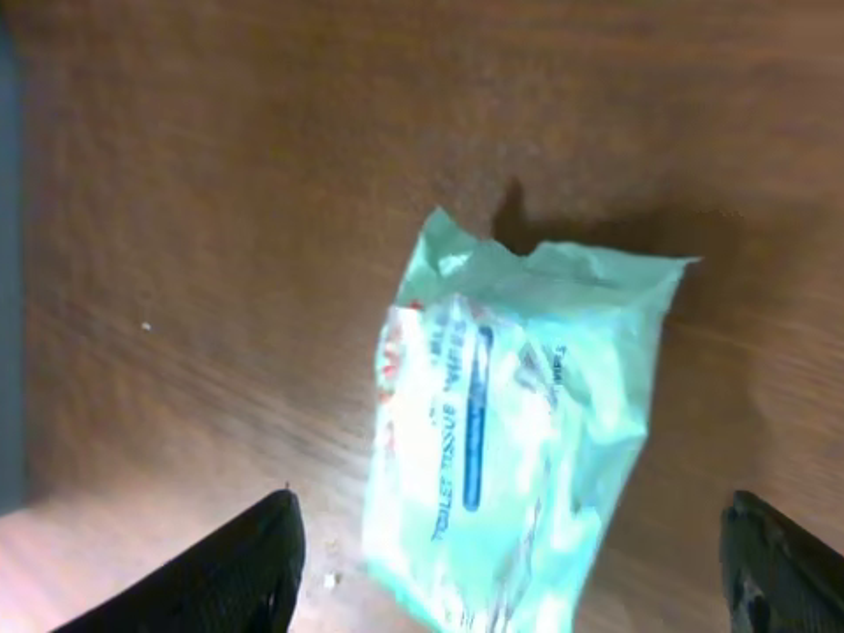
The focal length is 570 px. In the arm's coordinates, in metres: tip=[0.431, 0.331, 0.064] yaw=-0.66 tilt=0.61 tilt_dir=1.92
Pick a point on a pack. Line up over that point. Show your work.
Pack: at (517, 431)
Where the gripper would land: (594, 450)
Offset right in the image ≈ -0.017 m
Offset up in the image ≈ 0.004 m
Image right, in the arm's axes = (cos(yaw), sin(yaw)) = (cos(-0.66), sin(-0.66)) = (0.790, -0.613)
Image up, in the arm's axes = (-sin(yaw), cos(yaw)) = (0.613, 0.790)
Move = offset right · image right + offset up · image up = -0.017 · (0.790, -0.613) + 0.004 · (0.613, 0.790) = (-0.011, 0.014) m
Target = tip + move = (0.431, 0.331) + (-0.011, 0.014) = (0.420, 0.345) m
Distance to move = √((-0.011)² + 0.014²) = 0.018 m
Lined up before moving (within 0.02 m)? 0.018 < 0.02, so yes
